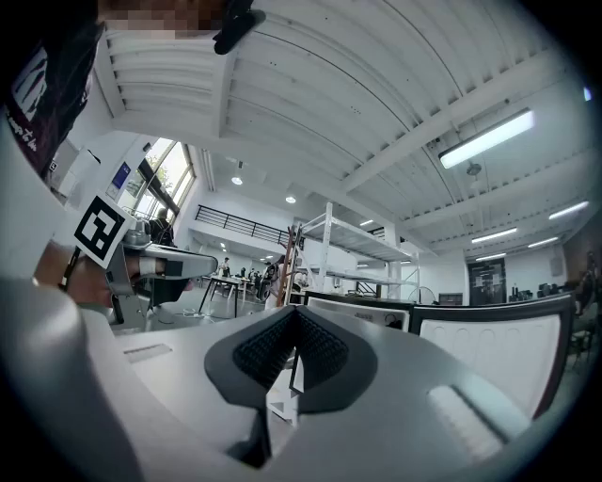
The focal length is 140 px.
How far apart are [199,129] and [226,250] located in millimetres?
5730

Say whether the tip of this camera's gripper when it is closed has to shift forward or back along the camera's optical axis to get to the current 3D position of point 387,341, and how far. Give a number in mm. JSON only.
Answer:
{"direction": "back", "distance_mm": 55}

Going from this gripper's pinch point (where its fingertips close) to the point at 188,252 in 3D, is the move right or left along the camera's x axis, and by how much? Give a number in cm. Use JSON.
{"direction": "left", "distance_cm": 16.3}

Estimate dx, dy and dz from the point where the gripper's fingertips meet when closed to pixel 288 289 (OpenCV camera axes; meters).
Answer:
(-0.113, 0.504, 1.320)

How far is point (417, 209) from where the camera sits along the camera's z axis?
2.367 m

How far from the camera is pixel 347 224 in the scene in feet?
4.244

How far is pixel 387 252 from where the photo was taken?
6.084 feet

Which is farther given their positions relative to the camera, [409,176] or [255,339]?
[409,176]

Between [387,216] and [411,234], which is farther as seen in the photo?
[411,234]

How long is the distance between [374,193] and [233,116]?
244.0 centimetres

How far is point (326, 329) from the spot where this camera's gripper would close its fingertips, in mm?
46

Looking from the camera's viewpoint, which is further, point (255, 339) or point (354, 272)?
point (354, 272)

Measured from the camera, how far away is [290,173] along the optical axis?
6.074 ft

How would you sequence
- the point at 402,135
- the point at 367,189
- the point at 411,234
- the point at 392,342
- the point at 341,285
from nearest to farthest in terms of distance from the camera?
the point at 392,342, the point at 402,135, the point at 367,189, the point at 411,234, the point at 341,285

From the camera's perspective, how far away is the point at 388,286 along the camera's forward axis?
7.340 ft

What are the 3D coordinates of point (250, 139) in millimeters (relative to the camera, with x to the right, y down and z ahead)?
(-655, -1292, 1619)

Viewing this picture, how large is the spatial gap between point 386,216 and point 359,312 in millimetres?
2589

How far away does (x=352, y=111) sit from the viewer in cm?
111.3

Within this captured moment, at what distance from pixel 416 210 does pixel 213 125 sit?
3666 mm

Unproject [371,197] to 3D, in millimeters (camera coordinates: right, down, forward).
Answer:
(1315, -724, 2394)

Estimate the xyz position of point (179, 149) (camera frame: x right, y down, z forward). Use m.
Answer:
(-4.308, -3.122, 3.646)

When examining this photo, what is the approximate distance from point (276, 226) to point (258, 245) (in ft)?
4.017

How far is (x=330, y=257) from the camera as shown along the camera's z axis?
5465mm

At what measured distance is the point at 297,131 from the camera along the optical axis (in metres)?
1.466

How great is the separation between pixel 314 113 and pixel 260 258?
18.963 ft

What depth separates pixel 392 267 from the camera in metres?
2.321

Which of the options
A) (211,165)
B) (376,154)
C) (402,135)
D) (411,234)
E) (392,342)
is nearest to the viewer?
(392,342)
